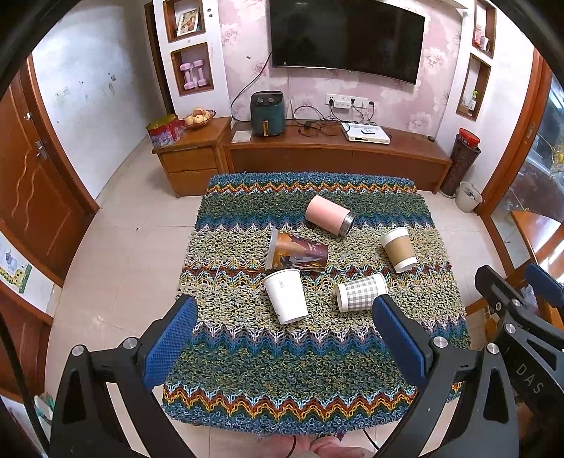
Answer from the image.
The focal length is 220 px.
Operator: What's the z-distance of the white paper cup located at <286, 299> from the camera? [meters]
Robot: It's 0.354 meters away.
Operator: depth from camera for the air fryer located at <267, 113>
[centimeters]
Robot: 121.2 centimeters.
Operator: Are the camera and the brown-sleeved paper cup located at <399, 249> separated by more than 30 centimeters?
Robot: Yes
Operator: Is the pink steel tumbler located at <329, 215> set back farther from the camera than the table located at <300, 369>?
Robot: Yes
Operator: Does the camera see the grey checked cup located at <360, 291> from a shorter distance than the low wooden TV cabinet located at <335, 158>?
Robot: Yes
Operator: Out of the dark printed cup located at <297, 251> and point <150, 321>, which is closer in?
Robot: The dark printed cup located at <297, 251>.
